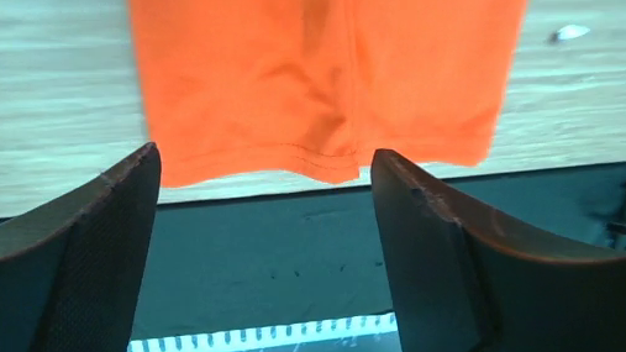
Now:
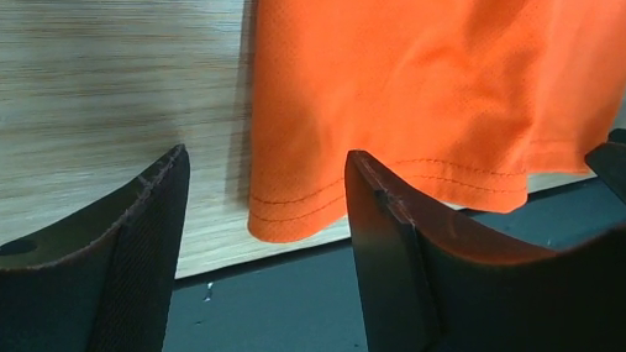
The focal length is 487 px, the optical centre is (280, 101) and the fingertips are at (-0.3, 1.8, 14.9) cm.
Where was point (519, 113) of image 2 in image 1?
[338, 111]
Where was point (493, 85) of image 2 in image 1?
[322, 92]
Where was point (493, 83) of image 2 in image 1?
[322, 90]
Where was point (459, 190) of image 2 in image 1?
[307, 166]
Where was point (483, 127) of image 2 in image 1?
[318, 122]
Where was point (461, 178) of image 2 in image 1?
[307, 157]
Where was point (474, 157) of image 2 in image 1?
[312, 143]
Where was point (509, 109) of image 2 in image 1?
[334, 109]
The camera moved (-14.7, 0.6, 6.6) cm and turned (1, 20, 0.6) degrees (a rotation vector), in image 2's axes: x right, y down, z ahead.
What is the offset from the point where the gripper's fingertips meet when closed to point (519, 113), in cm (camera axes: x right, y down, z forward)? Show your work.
In image 1: (338, 111)
Lens distortion: small
Corrected for the turn = (338, 111) rotated by (-1, -20, -0.6) degrees = (166, 120)
Disparity in x = 166 - 519 = -353 px
Pixels from centre = 166 - 280 = -114 px
Depth = (focal length · move right - pixels from centre · move ahead) / disparity = (487 · (-14.7) - (-114) · 6.6) / (-353) = (-7158.9 - (-752.4)) / (-353) = -6406.5 / (-353) = 18.1 cm
Right of the camera = (x - centre x) · depth / focal length = (519 - 280) · 18.1 / 487 = 8.9 cm
Down from the camera = (y - centre y) · depth / focal length = (113 - 101) · 18.1 / 487 = 0.4 cm
From the fingertips = (right, down, depth) - fingertips = (8.9, 0.4, 18.1) - (-0.3, 1.8, 14.9) = (9.2, -1.4, 3.2) cm
Between the fingers? no
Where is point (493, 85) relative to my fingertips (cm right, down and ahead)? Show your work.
In image 1: (322, 92)
Lens distortion: small
Corrected for the turn = (322, 92) rotated by (-1, -20, -0.6) degrees = (149, 101)
Disparity in x = 149 - 493 = -344 px
Pixels from centre = 149 - 280 = -131 px
Depth = (focal length · move right - pixels from centre · move ahead) / disparity = (487 · (-14.7) - (-131) · 6.6) / (-344) = (-7158.9 - (-864.6)) / (-344) = -6294.3 / (-344) = 18.3 cm
Right of the camera = (x - centre x) · depth / focal length = (493 - 280) · 18.3 / 487 = 8.0 cm
Down from the camera = (y - centre y) · depth / focal length = (85 - 101) · 18.3 / 487 = -0.6 cm
From the fingertips = (right, down, depth) - fingertips = (8.0, -0.6, 18.3) - (-0.3, 1.8, 14.9) = (8.3, -2.4, 3.4) cm
Between the fingers? no
